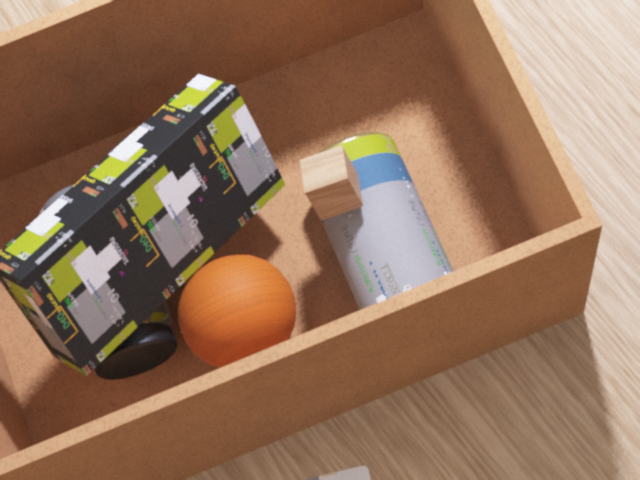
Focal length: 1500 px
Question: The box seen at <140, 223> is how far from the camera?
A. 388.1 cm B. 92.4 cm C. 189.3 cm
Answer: B

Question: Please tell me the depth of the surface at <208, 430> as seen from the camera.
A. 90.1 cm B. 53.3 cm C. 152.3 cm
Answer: A

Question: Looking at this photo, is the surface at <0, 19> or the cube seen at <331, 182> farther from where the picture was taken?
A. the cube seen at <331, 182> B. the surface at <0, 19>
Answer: B

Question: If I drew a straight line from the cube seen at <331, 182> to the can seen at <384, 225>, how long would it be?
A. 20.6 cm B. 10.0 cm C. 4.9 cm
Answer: C

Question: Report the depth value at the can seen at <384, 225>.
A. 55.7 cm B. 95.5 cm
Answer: B

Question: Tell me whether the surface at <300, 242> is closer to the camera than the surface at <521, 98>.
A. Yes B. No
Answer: B

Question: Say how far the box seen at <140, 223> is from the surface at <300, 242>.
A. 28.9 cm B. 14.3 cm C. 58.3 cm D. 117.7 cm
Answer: B

